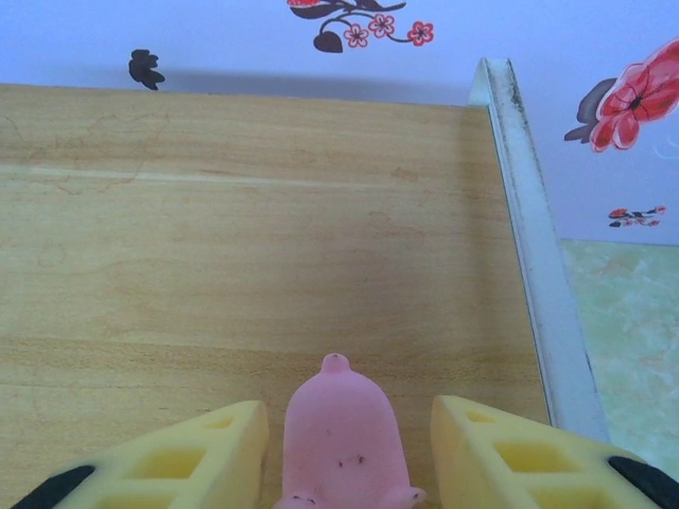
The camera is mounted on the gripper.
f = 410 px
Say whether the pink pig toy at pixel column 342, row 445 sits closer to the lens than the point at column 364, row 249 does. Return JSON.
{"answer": true}

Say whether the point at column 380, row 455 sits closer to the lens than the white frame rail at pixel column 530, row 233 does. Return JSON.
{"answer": true}

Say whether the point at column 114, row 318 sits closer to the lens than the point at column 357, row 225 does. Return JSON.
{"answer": true}

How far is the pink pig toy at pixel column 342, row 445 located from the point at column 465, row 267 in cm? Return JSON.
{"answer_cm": 8.1}

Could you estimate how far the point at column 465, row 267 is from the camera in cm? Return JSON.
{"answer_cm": 14.7}

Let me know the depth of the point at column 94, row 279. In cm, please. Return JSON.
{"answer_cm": 14.2}

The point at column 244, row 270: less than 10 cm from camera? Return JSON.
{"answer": false}

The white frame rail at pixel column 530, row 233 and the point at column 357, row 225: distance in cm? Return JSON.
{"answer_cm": 6.0}

